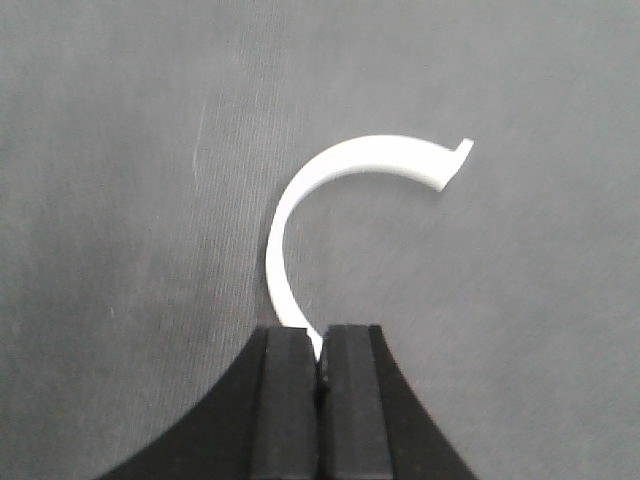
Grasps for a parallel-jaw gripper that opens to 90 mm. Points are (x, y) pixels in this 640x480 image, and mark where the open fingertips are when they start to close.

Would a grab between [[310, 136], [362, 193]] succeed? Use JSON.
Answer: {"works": true}

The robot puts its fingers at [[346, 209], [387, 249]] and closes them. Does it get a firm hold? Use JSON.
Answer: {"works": false, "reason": "misses"}

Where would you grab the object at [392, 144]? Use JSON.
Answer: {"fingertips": [[300, 154], [340, 191]]}

